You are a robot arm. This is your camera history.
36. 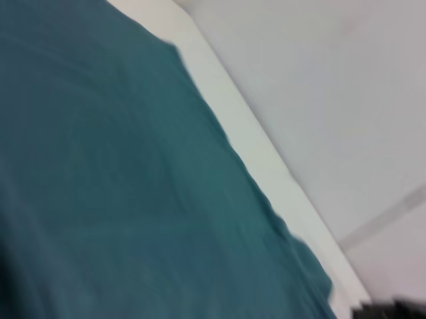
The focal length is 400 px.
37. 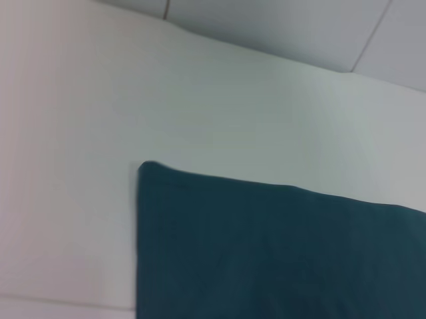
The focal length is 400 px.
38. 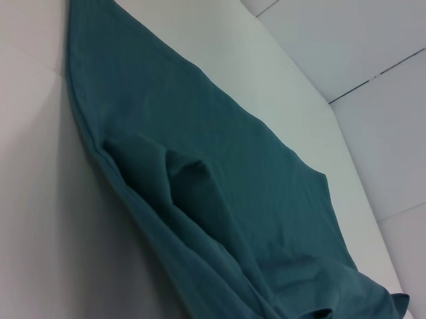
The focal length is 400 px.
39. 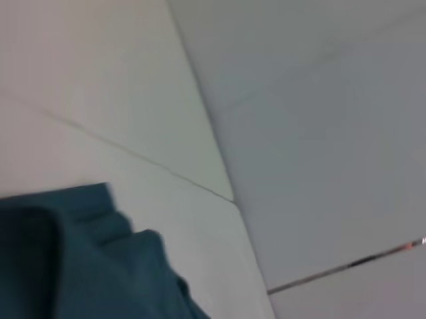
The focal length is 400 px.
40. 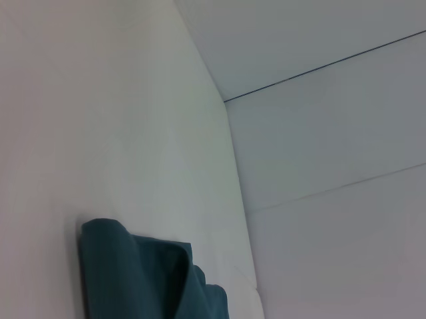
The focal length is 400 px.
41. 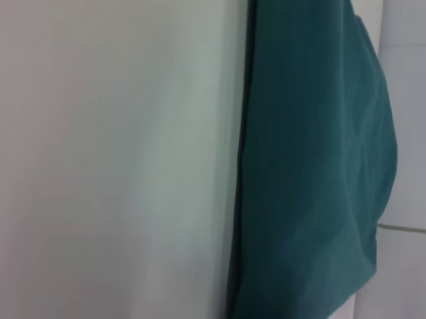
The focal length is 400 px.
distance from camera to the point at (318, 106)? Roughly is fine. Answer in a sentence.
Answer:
The camera sees the point at (318, 106) at a depth of 177 mm.
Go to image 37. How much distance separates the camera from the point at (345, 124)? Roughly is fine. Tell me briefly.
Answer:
The depth of the point at (345, 124) is 628 mm.
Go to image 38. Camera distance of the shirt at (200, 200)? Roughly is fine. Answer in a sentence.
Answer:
The distance between the lens and the shirt at (200, 200) is 340 mm.
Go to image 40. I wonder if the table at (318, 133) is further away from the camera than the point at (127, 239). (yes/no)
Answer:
yes
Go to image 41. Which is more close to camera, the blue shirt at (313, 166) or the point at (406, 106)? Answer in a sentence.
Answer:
The blue shirt at (313, 166) and the point at (406, 106) differ in depth, and the closer of them is the blue shirt at (313, 166).
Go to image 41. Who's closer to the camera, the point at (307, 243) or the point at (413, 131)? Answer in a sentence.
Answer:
In the depth comparison of the point at (307, 243) and the point at (413, 131), the closer one is the point at (307, 243).
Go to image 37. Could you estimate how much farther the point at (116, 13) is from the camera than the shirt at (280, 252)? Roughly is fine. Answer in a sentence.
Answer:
Relative to the camera, the point at (116, 13) is deeper than the shirt at (280, 252) by 297 mm.
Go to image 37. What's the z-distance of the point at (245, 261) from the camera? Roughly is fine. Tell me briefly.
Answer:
The depth of the point at (245, 261) is 360 mm.
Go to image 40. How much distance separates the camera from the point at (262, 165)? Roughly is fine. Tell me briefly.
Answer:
The point at (262, 165) sits 1072 mm from the camera.
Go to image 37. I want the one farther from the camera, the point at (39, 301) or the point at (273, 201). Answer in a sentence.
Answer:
Between the point at (273, 201) and the point at (39, 301), the one that lies farther from the camera is the point at (273, 201).
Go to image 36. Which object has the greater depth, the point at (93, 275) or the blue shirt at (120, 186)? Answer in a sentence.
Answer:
Given the point at (93, 275) and the blue shirt at (120, 186), the farther one from the lens is the blue shirt at (120, 186).
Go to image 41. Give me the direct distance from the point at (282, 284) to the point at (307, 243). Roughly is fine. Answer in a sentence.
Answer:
The distance from the point at (282, 284) to the point at (307, 243) is 21 mm.
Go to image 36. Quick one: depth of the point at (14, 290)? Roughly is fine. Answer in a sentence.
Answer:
The point at (14, 290) lies at roughly 236 mm from the camera.
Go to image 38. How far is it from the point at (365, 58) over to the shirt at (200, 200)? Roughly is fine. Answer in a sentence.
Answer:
Going straight from the point at (365, 58) to the shirt at (200, 200) covers 841 mm.
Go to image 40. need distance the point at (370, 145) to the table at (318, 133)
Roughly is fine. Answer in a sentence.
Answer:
The distance of the point at (370, 145) from the table at (318, 133) is about 127 mm.
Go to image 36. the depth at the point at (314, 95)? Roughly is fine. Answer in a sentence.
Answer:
Seen from the camera, the point at (314, 95) lies at a depth of 947 mm.
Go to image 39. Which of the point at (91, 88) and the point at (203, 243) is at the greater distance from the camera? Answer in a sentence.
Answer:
Given the point at (91, 88) and the point at (203, 243), the farther one from the lens is the point at (203, 243).
